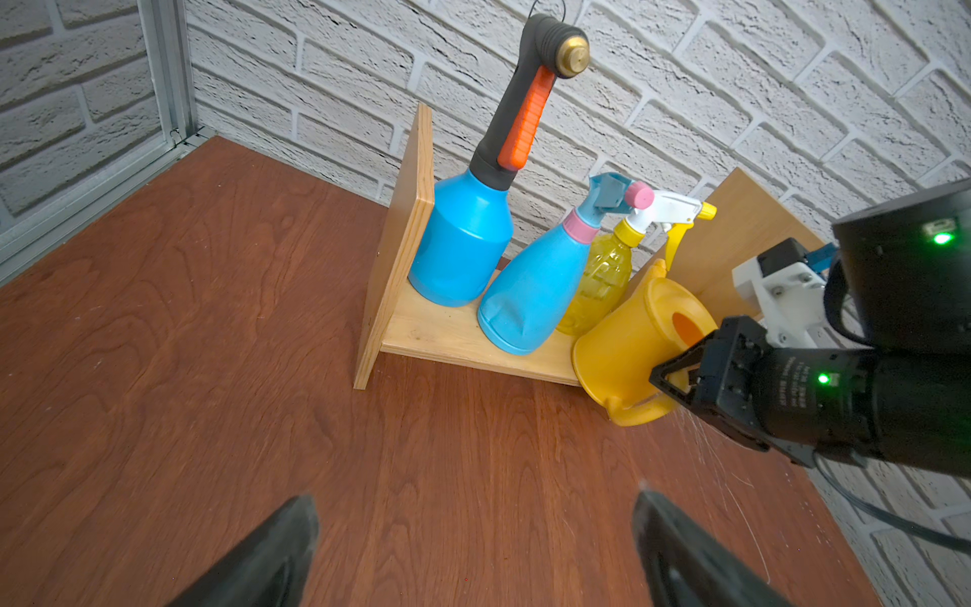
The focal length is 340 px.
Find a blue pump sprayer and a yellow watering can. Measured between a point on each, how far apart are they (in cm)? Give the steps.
Blue pump sprayer: at (527, 298), depth ~ 33.1 cm
Yellow watering can: at (662, 321), depth ~ 32.0 cm
Gap in the image plane ~ 12.7 cm
Depth gap = 33.1 - 32.0 = 1.1 cm
Straight-line distance = sqrt(gap in the image plane**2 + depth gap**2) = sqrt(12.7**2 + 1.1**2) = 12.7 cm
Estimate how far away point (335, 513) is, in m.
0.286
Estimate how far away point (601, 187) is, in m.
0.275
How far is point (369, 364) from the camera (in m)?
0.336
